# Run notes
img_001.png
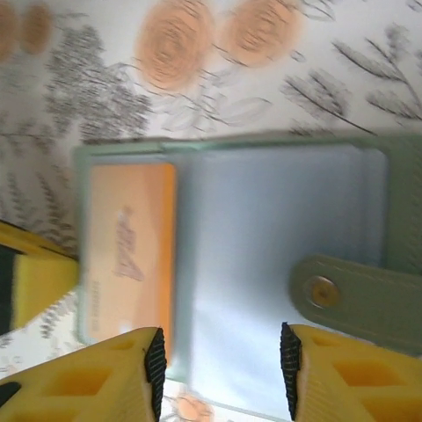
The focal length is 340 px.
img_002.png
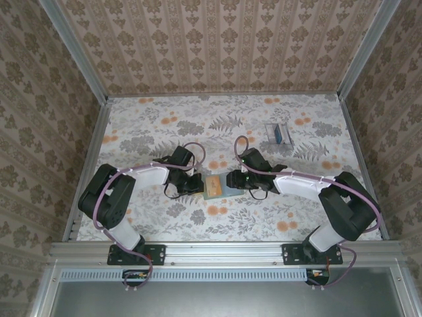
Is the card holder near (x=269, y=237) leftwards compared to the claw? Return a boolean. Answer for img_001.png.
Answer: false
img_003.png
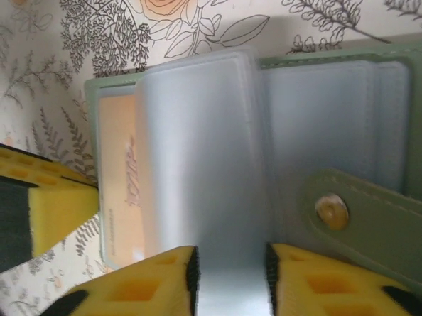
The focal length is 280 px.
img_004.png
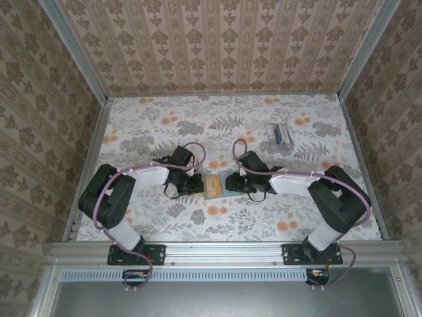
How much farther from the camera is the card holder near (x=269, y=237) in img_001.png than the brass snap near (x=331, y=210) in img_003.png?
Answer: 5.6 cm
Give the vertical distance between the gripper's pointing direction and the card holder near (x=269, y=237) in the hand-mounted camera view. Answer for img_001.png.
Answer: up 0.7 cm
